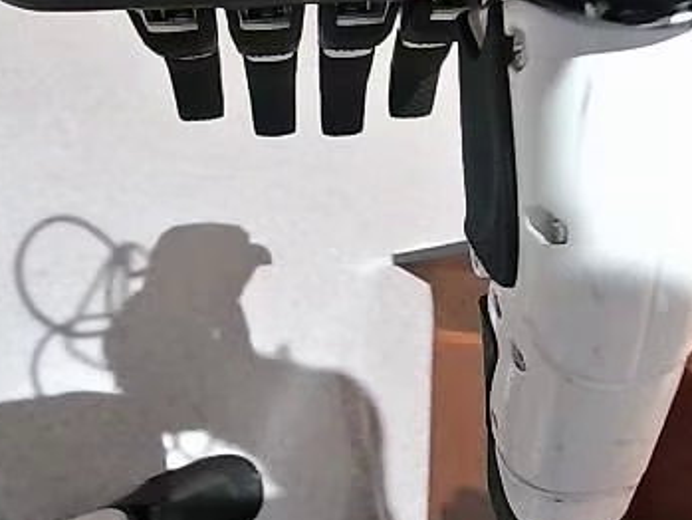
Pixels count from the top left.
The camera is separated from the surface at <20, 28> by 0.572 meters.
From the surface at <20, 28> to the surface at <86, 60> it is 0.067 meters.
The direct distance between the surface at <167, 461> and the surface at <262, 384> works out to 0.097 meters.
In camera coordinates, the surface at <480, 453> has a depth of 0.620 meters.
